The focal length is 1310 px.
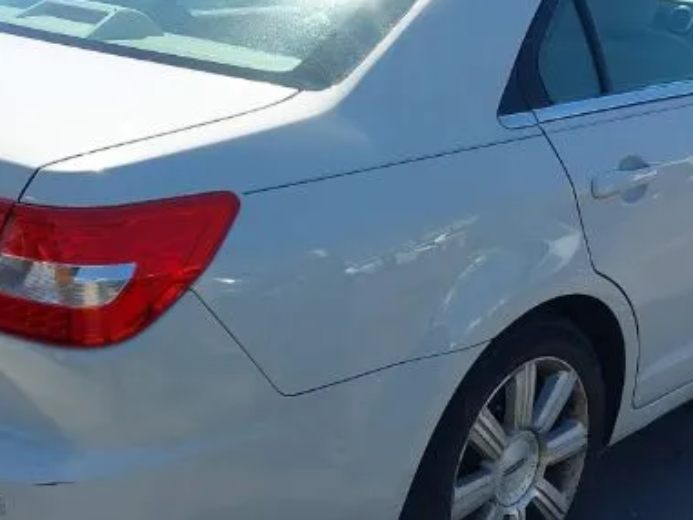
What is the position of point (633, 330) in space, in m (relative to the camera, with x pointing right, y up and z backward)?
(0.70, -0.17, -3.20)

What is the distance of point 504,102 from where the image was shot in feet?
9.24

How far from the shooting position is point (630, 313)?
124 inches

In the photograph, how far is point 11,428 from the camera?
2232 mm

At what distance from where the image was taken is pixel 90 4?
3.17 metres

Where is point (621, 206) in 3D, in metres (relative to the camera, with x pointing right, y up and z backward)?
(0.64, 0.12, -3.04)

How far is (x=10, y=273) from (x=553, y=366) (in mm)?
1358

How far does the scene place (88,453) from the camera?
2188 millimetres

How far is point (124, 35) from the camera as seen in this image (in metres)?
2.97

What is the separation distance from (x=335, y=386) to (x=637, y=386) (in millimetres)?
1192

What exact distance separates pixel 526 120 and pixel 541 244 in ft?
0.90

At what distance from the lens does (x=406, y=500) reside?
2.73m

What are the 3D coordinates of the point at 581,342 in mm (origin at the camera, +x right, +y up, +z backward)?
(552, -195, -3074)

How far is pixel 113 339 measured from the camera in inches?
85.4

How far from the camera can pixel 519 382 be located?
291cm
